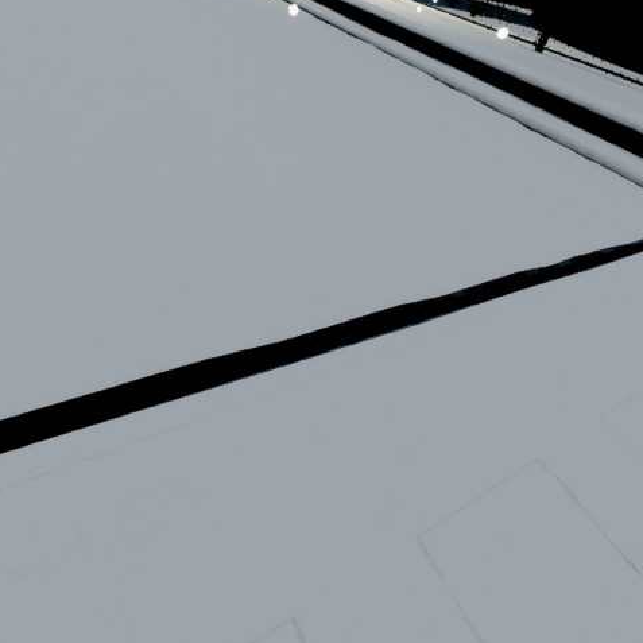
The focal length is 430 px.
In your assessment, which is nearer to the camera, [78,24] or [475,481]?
[475,481]

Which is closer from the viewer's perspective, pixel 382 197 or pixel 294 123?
pixel 382 197

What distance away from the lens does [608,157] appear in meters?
2.92

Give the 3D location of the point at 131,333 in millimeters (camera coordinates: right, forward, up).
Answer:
(-507, 1232, -26)

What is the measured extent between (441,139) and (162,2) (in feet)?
12.7

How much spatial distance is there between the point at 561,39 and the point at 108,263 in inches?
446

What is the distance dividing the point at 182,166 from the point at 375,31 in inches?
189

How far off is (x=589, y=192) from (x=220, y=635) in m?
2.89

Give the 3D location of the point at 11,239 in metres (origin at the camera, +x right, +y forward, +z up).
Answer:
(-0.98, 1.45, 0.27)

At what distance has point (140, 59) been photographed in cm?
303

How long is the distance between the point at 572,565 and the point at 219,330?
40.8 inches

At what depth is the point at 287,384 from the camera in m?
1.18

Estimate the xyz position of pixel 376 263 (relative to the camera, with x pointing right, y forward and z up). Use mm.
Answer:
(216, 1625, 226)

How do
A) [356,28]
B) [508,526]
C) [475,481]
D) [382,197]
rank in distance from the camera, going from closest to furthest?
[508,526], [475,481], [382,197], [356,28]

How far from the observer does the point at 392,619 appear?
33.0 inches

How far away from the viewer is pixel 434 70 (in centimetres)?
414

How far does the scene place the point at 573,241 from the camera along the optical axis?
2018 mm

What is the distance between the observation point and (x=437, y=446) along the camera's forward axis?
1.11 metres

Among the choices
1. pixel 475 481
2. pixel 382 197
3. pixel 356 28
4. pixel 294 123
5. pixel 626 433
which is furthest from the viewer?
pixel 356 28

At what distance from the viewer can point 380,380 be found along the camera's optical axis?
1234 millimetres

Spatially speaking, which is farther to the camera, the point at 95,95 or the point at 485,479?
the point at 95,95

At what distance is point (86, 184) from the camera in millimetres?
1749

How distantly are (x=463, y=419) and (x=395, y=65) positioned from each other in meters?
4.38
